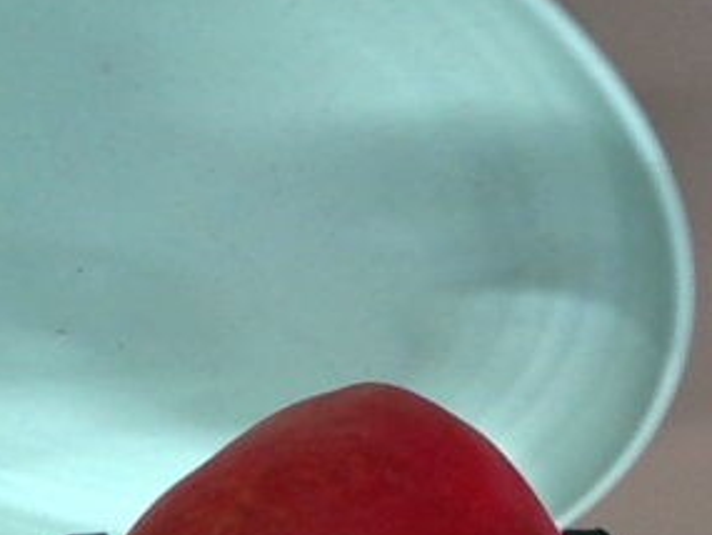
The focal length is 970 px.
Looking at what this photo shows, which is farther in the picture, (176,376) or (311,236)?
(176,376)

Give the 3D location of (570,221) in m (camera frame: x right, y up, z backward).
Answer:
(0.043, 0.009, -0.190)

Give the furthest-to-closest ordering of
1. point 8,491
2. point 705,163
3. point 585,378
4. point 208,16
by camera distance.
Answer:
1. point 8,491
2. point 585,378
3. point 705,163
4. point 208,16

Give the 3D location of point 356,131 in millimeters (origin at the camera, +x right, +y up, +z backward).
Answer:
(0, 27, -188)

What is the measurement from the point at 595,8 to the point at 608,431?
95mm

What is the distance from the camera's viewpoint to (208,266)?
0.216m

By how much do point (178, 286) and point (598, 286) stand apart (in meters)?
0.093

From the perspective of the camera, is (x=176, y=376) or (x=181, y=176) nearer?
(x=181, y=176)

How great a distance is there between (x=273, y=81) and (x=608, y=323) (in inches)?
3.39

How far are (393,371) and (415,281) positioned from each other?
0.030m

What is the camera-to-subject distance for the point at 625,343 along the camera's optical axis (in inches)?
8.01

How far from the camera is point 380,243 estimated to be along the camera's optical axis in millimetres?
207

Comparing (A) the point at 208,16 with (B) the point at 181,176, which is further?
(B) the point at 181,176

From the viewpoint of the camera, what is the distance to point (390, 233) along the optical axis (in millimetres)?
205

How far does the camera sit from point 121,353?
23.8 cm

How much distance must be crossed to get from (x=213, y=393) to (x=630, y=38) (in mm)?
134

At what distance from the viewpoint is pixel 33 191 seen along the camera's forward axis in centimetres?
20.5

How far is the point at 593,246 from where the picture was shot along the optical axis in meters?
0.192

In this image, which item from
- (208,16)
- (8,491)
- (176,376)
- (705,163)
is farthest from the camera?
(8,491)

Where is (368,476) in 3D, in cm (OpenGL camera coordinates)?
(0.2, -3.0, -14.1)

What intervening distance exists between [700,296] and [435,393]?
6.7 centimetres

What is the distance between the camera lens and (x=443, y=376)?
0.763ft

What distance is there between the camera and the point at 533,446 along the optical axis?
0.236 meters
